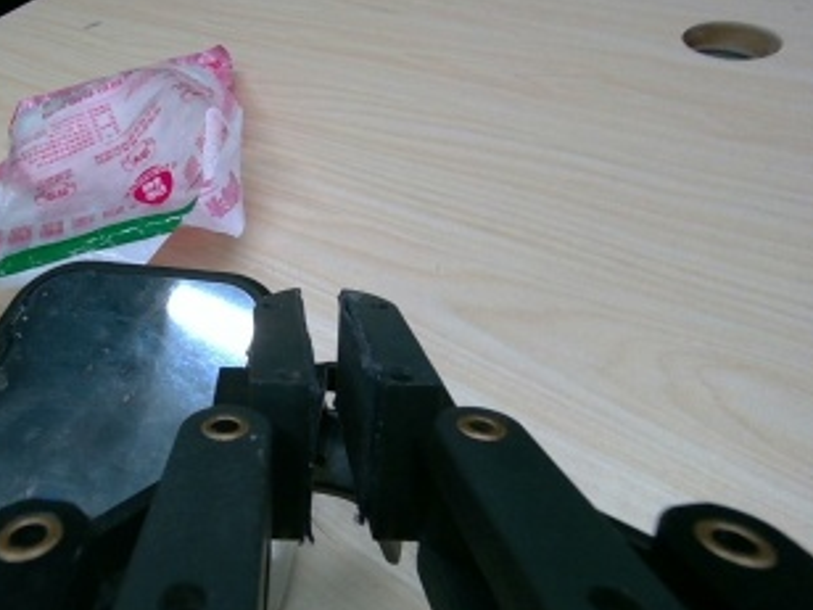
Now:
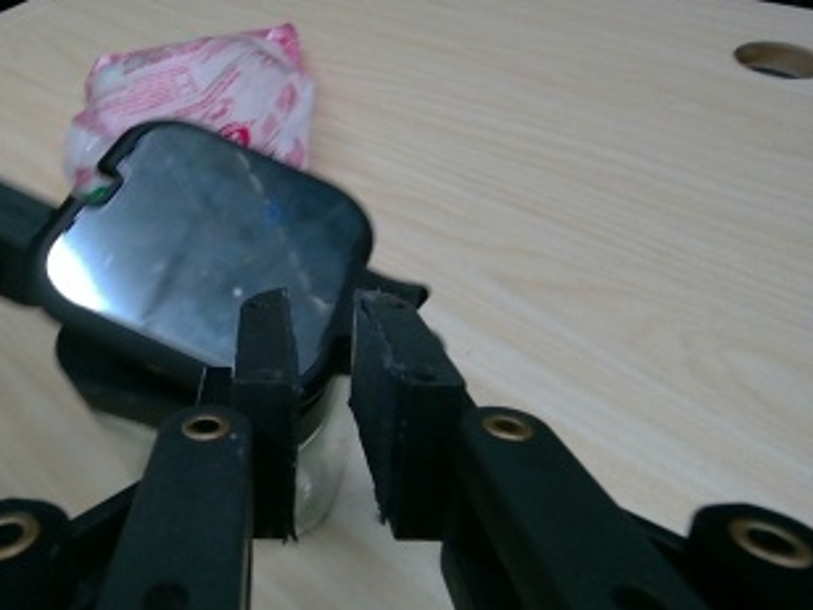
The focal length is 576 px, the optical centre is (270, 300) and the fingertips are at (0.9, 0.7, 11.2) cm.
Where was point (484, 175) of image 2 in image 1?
[434, 193]
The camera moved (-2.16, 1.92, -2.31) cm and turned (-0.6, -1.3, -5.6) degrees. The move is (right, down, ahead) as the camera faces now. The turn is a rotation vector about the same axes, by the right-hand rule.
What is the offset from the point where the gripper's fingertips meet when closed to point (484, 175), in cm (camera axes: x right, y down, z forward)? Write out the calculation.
Match in image 1: (434, 193)
Lens distortion: small
With the camera's turn undone = (434, 193) rotated by (0.6, 1.3, 5.6) degrees = (459, 203)
Parallax in y = 203 - 175 = 28 px
Pixels from centre = 203 - 300 = -97 px
Depth = (focal length × move down - pixels from centre × move ahead) / parallax = (576 × 1.92 - (-97) × (-2.31)) / 28 = (1105.92 - 224.07) / 28 = 881.85 / 28 = 31.5 cm
Right of the camera = (x - centre x) × depth / focal length = (484 - 270) × 31.5 / 576 = 11.7 cm
Down from the camera = (y - centre y) × depth / focal length = (175 - 300) × 31.5 / 576 = -6.8 cm
Offset = (right, down, depth) - fingertips = (11.7, -6.8, 31.5) - (0.9, 0.7, 11.2) = (10.8, -7.5, 20.3) cm
Would the fingertips close on that exact spot? no
